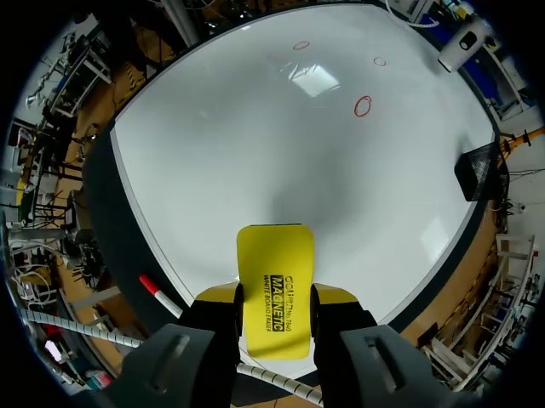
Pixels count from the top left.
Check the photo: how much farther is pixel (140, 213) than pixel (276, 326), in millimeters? 99 mm
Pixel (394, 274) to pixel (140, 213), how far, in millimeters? 370 mm
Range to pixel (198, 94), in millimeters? 217 mm
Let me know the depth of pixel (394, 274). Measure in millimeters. 190 mm
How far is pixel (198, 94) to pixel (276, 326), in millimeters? 306 mm
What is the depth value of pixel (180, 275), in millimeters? 203 mm
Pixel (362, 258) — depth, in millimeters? 193 mm
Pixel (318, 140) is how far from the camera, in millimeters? 203 mm
